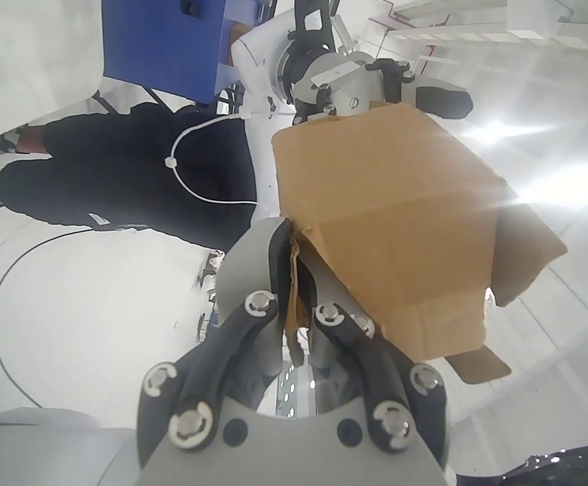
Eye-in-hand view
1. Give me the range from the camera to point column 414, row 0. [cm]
About 565.9 cm
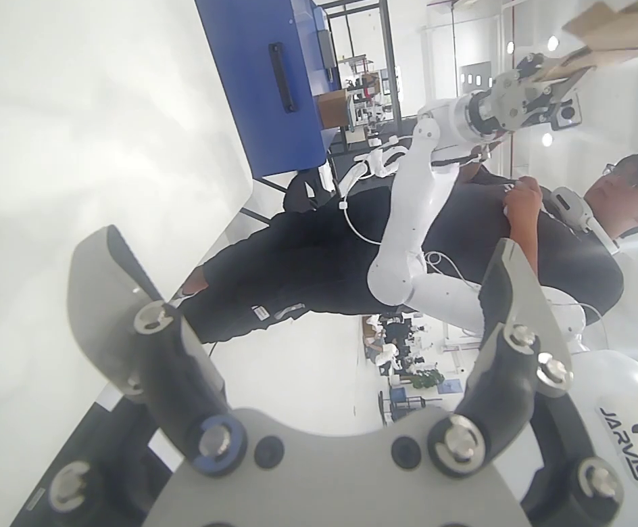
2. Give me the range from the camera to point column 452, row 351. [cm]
About 622.0 cm
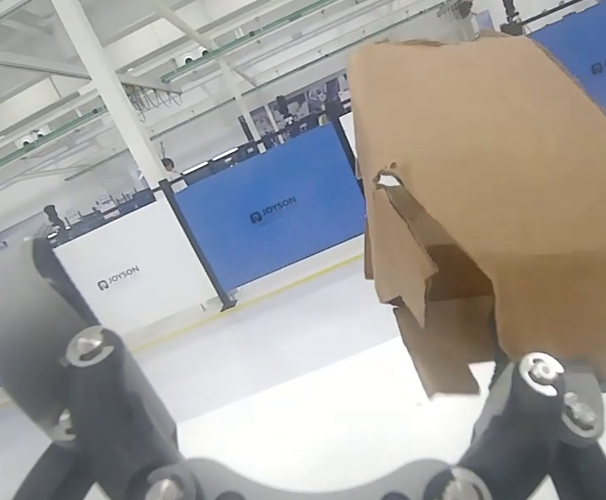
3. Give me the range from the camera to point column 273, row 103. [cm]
About 605.5 cm
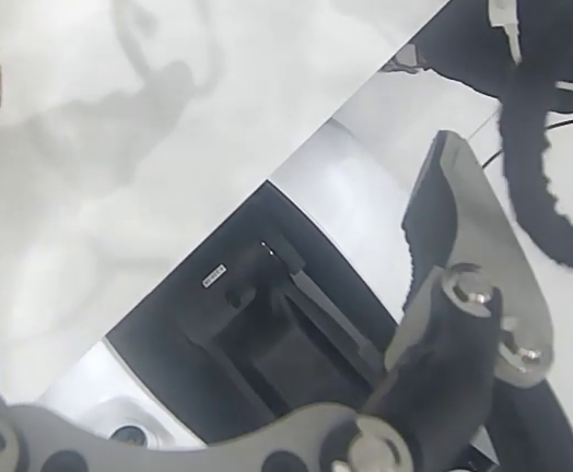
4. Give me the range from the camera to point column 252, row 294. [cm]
About 83.3 cm
